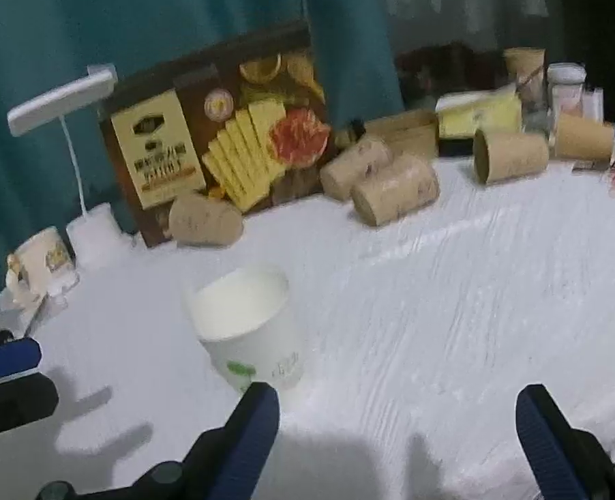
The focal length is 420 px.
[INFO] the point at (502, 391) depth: 0.23 m
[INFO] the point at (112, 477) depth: 0.26 m
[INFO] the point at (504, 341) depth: 0.27 m
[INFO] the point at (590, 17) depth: 0.87 m
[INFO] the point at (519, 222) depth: 0.40 m
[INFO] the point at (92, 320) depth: 0.49 m
